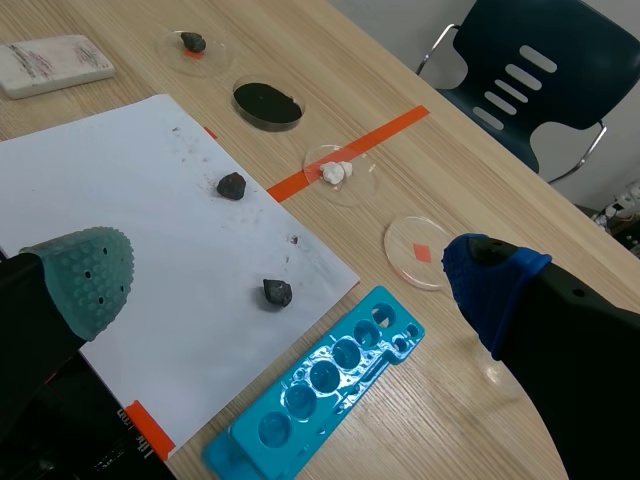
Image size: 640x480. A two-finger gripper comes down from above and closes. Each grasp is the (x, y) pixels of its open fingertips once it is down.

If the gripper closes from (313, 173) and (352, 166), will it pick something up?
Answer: Yes

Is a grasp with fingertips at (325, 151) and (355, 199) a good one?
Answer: Yes

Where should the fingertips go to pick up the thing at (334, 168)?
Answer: [[328, 159], [346, 192]]

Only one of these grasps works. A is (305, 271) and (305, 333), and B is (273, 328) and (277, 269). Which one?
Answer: B

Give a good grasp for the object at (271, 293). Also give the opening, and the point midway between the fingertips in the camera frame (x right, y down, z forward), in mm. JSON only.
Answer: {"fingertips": [[249, 283], [299, 310]], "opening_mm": 49, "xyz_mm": [-45, 52, 342]}

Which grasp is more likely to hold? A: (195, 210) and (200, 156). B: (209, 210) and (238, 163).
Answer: B

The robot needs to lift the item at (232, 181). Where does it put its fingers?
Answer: [[207, 182], [254, 193]]

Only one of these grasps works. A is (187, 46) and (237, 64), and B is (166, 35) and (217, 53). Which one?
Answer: B

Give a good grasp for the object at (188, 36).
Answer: [[166, 44], [218, 47]]

